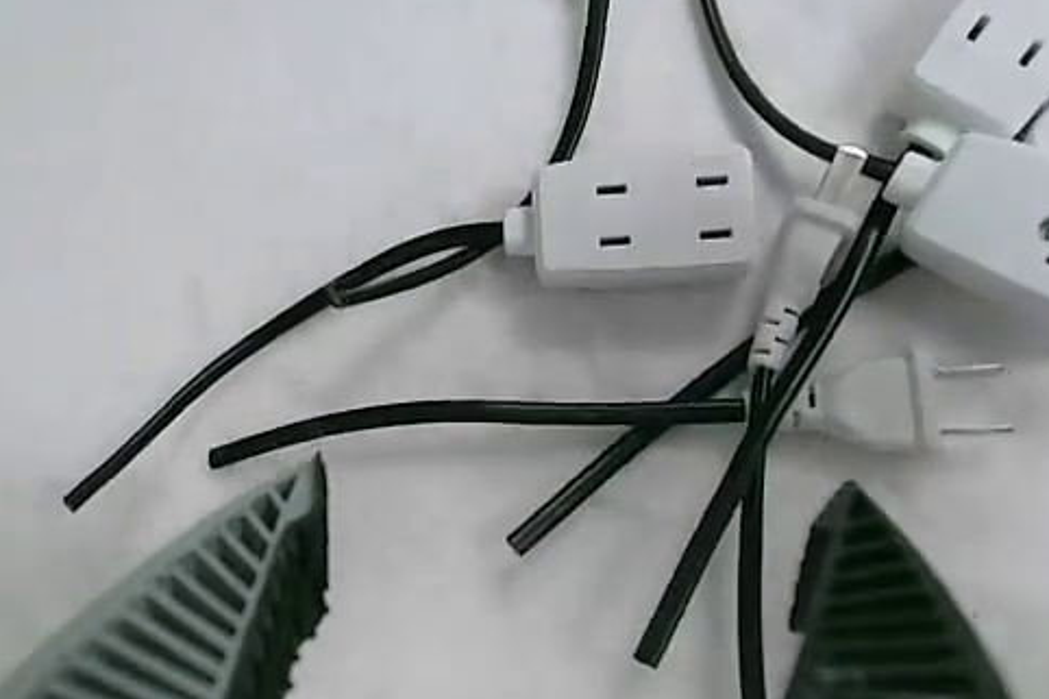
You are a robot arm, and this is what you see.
Prompt: Teleop here, how wide is the double outlet so I can set the jaws? Roughly is fine.
Response: approximately 0.03 m

Prompt: Could you tell me how long the double outlet is in the real world? Roughly is fine.
Response: approximately 0.05 m

Prompt: distance from camera to the double outlet? Roughly is fine.
Response: approximately 0.21 m

